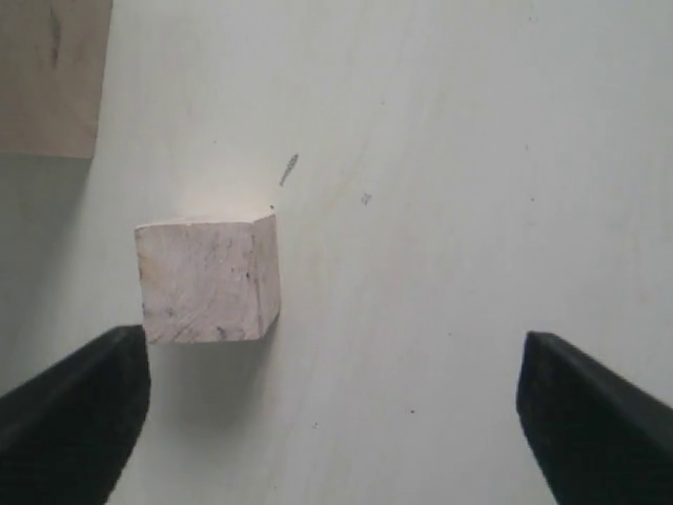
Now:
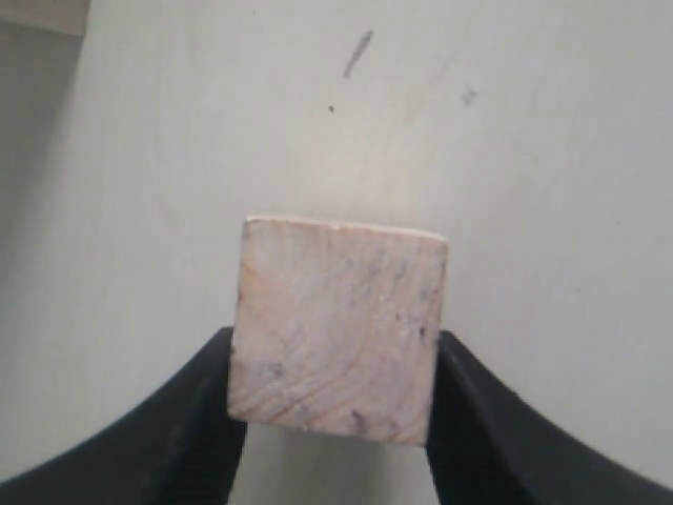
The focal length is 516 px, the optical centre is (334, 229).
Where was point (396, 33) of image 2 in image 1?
[315, 156]
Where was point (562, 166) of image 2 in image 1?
[431, 246]
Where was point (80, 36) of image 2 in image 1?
[90, 158]
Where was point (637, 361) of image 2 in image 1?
[493, 383]
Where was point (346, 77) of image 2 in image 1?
[281, 185]
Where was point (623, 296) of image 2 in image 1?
[479, 336]
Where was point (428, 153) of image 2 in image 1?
[340, 237]
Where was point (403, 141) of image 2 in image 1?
[322, 229]
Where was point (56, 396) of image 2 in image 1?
hidden
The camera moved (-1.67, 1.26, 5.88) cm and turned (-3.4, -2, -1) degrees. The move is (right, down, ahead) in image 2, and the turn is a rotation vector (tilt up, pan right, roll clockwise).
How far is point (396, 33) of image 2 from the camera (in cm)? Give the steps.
Match in image 1: (315, 156)
Lens distortion: small
Corrected for the turn = (315, 156) rotated by (3.4, 2, 1) degrees = (334, 124)
Shift in y = 124 - 33 = 91 px
Pixels from centre = 124 - 229 = -105 px
Depth = (focal length × move down - pixels from centre × move ahead) / shift = (516 × 1.26 - (-105) × 5.88) / 91 = (650.16 - (-617.4)) / 91 = 1267.56 / 91 = 13.9 cm
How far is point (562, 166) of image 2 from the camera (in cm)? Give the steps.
Match in image 1: (431, 246)
Lens distortion: small
Corrected for the turn = (431, 246) rotated by (3.4, 2, 1) degrees = (450, 217)
Shift in x = 450 - 562 = -112 px
Pixels from centre = 450 - 334 = 116 px
Depth = (focal length × move right - pixels from centre × move ahead) / shift = (516 × (-1.67) - 116 × 5.88) / (-112) = (-861.72 - 682.08) / (-112) = -1543.8 / (-112) = 13.8 cm
